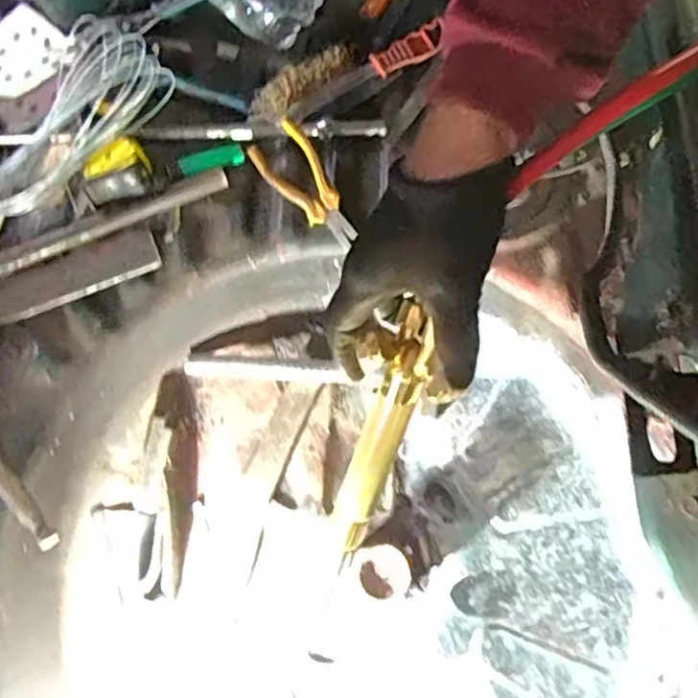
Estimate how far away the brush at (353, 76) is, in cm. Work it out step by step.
Edges: (249, 119), (442, 22)
Physical span across the line of sight ≈ 22.8 cm
Span in the image = √((442 − 249)² + (119 − 22)²) = 216 px
Focal length ≈ 680 px
Depth = focal length × physical span / span in the image = 680 × 22.8 / 216 = 71.8 cm
